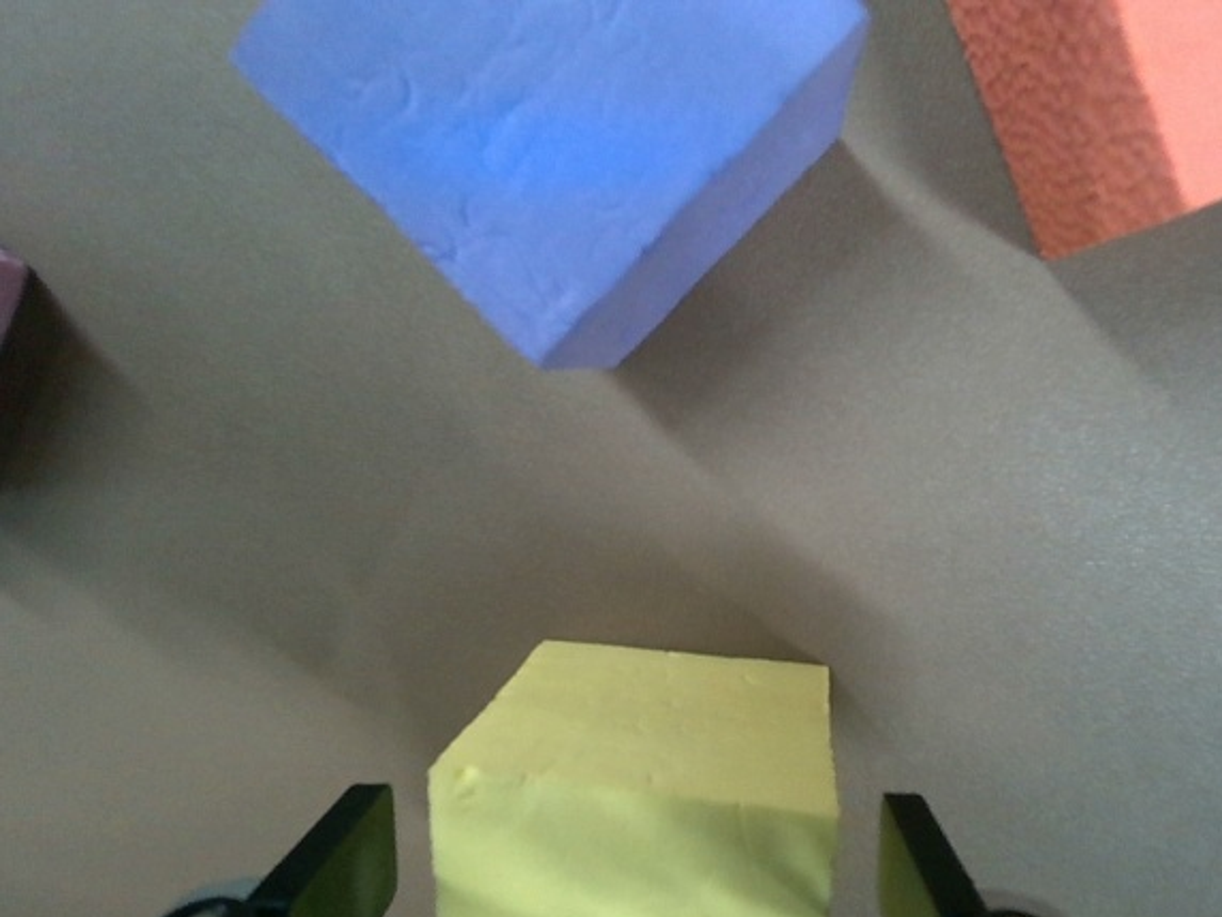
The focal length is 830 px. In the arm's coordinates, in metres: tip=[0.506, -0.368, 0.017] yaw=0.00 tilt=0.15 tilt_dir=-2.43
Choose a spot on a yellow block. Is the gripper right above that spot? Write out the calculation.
Yellow block: at (635, 847)
Where the gripper would land: (638, 835)
Offset right in the image ≈ 0.007 m
Offset up in the image ≈ 0.019 m
Image right, in the arm's axes = (cos(yaw), sin(yaw)) = (cos(0.00), sin(0.00)) = (1.000, 0.000)
Image up, in the arm's axes = (-sin(yaw), cos(yaw)) = (0.000, 1.000)
Move = offset right × image right + offset up × image up = 0.007 × (1.000, 0.000) + 0.019 × (0.000, 1.000) = (0.007, 0.019) m
Target = tip + move = (0.506, -0.368) + (0.007, 0.019) = (0.513, -0.349) m
Length of the move = √(0.007² + 0.019²) = 0.02025 m
Lined up (within 0.02 m)? 0.02025 ≥ 0.02, so no
